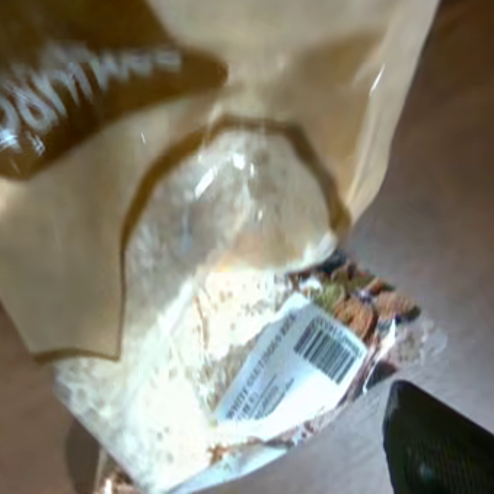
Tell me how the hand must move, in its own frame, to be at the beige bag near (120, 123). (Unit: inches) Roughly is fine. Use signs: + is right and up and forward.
(-1, +2, +1)
